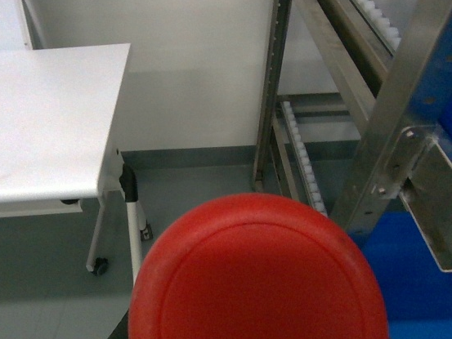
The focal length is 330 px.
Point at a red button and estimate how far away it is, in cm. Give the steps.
Position in the image: (256, 284)
Edges: (137, 278), (375, 278)
Size in pixels = 375 - 137 = 238 px
Real size: about 5.2 cm
Depth = focal length * real size / size in pixels = 330 * 5.2 / 238 = 7.2 cm
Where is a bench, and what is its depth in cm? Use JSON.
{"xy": [20, 127], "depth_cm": 56.3}
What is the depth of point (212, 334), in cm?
6.9
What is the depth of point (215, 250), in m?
0.07
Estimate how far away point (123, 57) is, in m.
0.73
